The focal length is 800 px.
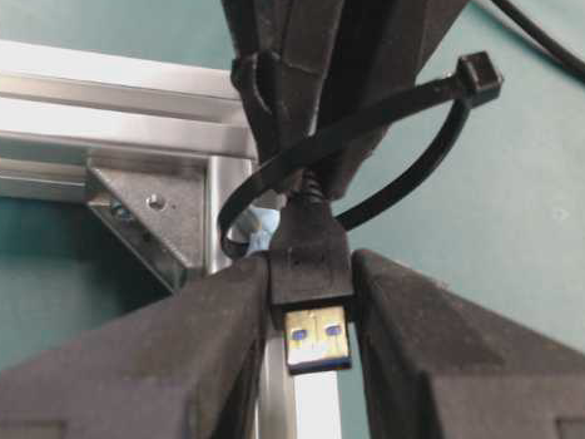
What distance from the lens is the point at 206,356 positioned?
9.3 cm

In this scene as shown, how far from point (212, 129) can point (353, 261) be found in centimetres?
7.4

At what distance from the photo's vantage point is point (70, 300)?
0.675ft

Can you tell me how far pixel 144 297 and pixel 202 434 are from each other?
12.7 cm

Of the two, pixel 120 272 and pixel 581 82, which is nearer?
pixel 120 272

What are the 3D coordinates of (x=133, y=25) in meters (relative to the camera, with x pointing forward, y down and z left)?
(0.260, -0.063, 0.052)

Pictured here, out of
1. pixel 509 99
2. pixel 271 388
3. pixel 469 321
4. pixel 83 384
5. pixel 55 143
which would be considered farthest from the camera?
pixel 509 99

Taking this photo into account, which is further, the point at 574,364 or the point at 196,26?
the point at 196,26

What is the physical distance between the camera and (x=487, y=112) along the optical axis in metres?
0.279

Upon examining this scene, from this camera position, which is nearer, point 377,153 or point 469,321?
point 469,321

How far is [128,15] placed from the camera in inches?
10.31

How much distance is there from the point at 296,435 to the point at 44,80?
0.359ft

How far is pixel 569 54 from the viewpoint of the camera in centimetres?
29.8

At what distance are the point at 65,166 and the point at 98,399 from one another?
0.477 feet

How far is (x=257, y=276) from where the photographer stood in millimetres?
134

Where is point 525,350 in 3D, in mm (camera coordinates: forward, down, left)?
(90, 15, -27)

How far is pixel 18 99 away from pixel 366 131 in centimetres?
10.5

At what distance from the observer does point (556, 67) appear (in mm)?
301

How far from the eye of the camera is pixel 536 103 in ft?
0.944

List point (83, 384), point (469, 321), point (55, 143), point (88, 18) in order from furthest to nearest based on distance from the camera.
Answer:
point (88, 18) > point (55, 143) > point (469, 321) > point (83, 384)

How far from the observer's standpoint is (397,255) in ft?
0.781

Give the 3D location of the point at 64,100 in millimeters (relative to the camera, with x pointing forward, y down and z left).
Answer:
(205, -30, 59)

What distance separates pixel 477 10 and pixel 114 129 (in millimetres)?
167
